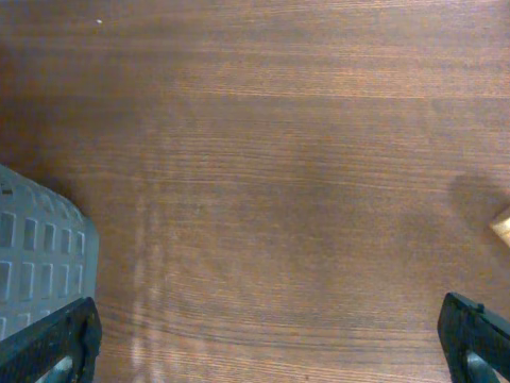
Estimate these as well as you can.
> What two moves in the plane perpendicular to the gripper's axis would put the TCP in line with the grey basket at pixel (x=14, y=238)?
Move 7.2in left and 2.6in down.
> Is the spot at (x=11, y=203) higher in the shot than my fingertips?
Yes.
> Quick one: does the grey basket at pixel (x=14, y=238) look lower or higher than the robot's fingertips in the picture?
The grey basket at pixel (x=14, y=238) is higher in the picture.
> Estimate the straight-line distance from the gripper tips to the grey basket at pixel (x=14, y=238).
9.3in in a straight line.
